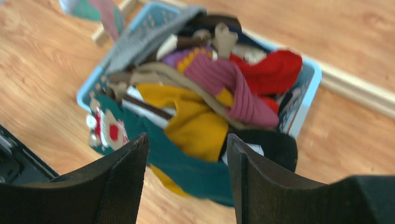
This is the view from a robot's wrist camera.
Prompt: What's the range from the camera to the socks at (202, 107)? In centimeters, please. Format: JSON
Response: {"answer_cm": 27.5}

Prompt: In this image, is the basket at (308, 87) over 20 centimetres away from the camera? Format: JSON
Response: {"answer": true}

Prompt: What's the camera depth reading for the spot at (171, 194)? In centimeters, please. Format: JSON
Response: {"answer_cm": 34.0}

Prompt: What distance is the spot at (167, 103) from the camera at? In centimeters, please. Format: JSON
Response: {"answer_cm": 25.3}

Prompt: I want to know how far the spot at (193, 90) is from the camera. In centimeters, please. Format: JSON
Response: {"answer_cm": 28.0}

